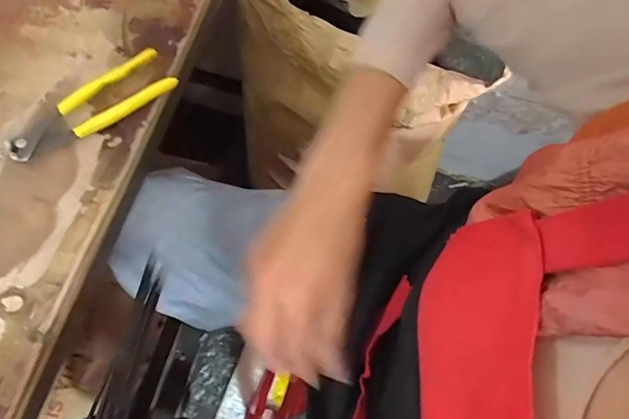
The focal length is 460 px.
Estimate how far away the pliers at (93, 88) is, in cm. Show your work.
Opposite edges: (8, 142), (158, 55)
Real size across the line of sight ≈ 17.0 cm
Apparent size = sqrt((158 - 8)^2 + (142 - 55)^2) = 173 px
Depth = focal length * real size / apparent size = 460 * 17.0 / 173 = 45.2 cm
